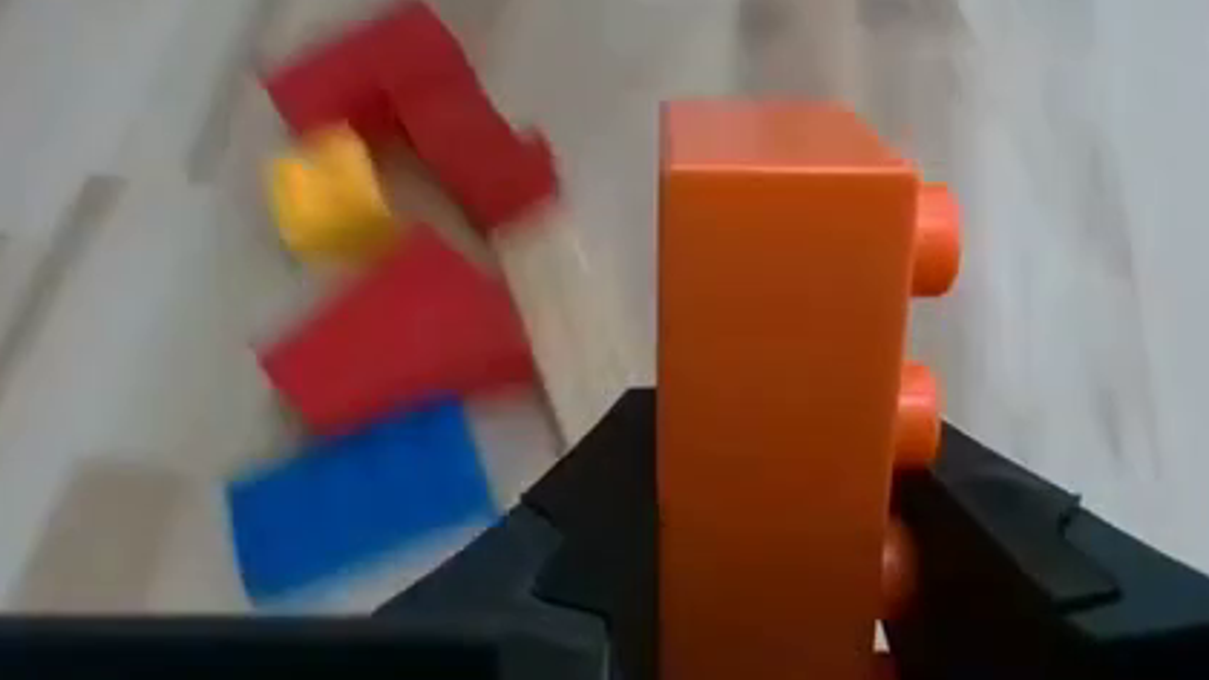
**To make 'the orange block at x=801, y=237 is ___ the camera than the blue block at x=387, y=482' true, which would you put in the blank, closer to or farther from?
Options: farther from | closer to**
closer to

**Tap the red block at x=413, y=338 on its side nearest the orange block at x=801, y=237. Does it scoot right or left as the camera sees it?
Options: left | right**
left

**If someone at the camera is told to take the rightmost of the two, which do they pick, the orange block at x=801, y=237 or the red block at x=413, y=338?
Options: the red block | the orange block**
the orange block

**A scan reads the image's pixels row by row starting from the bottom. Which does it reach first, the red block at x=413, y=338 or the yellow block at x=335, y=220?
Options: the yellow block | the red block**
the red block

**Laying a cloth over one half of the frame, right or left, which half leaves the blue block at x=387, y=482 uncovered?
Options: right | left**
right

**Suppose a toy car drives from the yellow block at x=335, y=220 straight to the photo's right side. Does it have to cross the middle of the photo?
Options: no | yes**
yes

